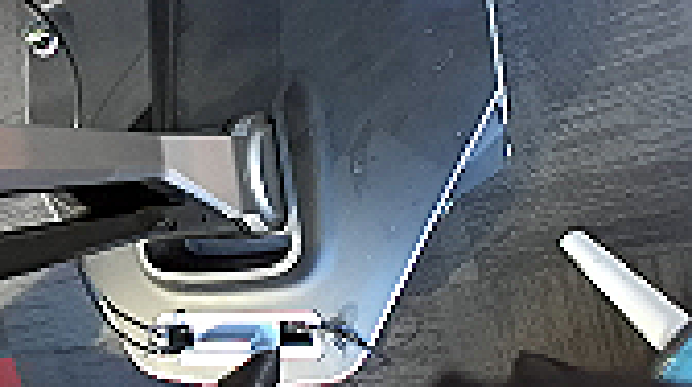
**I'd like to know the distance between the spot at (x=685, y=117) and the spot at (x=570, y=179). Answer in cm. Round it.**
about 18 cm

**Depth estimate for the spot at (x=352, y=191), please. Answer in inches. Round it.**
about 16 in

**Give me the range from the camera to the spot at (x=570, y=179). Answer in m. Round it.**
about 0.56 m

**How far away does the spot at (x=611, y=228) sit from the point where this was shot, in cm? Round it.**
about 55 cm

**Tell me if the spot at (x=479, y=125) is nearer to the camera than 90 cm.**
yes

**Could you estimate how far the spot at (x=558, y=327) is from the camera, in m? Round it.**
about 0.57 m

